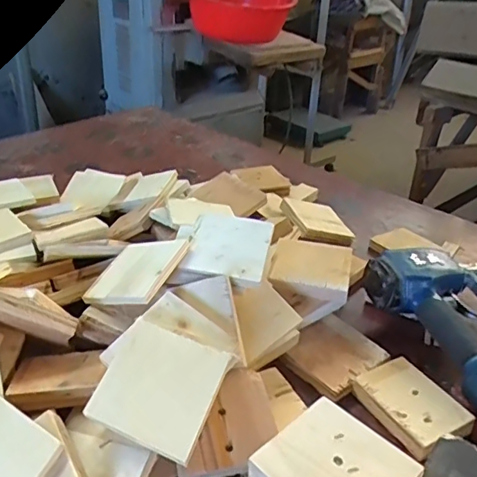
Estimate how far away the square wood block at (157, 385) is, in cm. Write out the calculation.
Edges: (182, 335), (134, 442)
Actual span ≈ 9.5 cm
Span in the image = √((182 - 134)² + (442 - 335)²) = 117 px
Focal length ≈ 520 px
Depth = focal length · actual span / span in the image = 520 · 9.5 / 117 = 42.2 cm
